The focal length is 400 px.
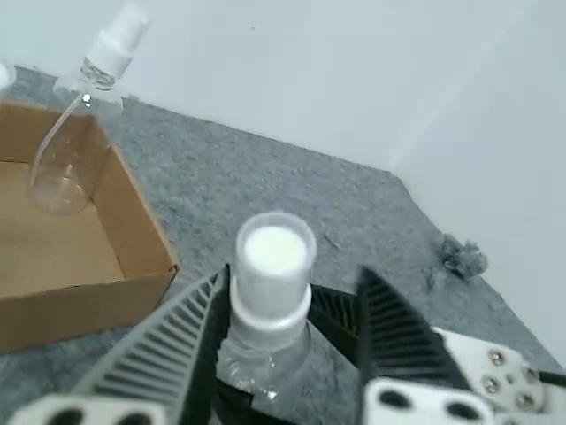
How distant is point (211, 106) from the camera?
574 mm

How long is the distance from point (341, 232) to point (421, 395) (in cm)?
46.0

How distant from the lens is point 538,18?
61.1 cm

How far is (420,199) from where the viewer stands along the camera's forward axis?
0.77 metres

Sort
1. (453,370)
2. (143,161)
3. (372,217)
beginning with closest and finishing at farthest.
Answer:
1. (453,370)
2. (143,161)
3. (372,217)

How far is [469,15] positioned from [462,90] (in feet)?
0.45

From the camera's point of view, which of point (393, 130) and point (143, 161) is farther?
point (393, 130)

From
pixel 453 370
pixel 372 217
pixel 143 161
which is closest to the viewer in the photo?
pixel 453 370

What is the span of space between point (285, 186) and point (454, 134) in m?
0.37

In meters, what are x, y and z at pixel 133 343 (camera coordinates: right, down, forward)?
(-0.033, 0.028, 0.089)

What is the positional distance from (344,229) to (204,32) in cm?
30.7

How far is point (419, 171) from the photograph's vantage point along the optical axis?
2.554 feet

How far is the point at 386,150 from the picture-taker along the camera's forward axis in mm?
777

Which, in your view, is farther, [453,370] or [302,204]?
[302,204]

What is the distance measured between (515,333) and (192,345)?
60.2 centimetres

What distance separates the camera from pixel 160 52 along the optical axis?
0.50m

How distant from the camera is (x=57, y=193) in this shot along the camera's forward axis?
0.33 metres

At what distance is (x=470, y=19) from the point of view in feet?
2.04

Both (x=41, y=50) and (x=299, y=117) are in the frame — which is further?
(x=299, y=117)

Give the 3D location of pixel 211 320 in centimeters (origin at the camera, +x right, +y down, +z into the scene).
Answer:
(-1.8, 2.6, 10.2)

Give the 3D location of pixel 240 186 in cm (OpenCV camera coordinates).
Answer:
(-5.1, -3.7, 48.9)

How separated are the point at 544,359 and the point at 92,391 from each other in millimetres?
643

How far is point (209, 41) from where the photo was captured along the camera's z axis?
505 millimetres
